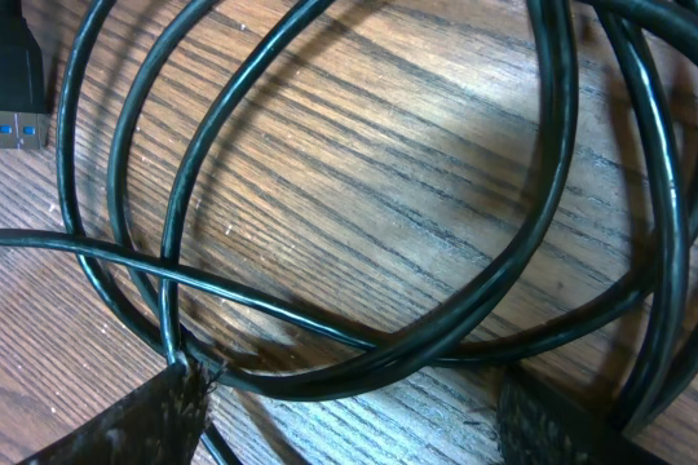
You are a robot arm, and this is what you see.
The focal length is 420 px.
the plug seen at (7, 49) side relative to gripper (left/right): left
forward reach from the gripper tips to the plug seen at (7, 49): 6.9 centimeters
